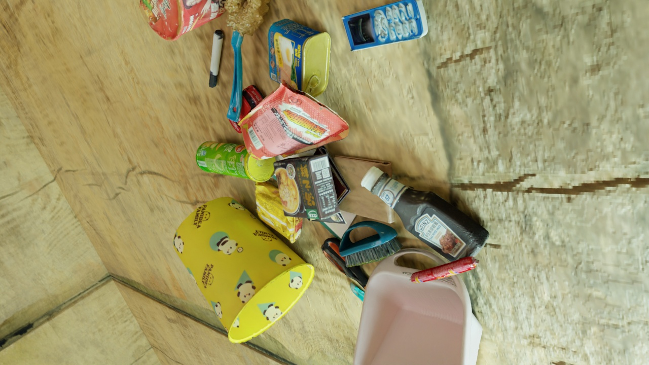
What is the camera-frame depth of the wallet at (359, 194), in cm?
77.0
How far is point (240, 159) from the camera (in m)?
0.93
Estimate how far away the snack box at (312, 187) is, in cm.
80.7
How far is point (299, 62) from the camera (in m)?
0.69
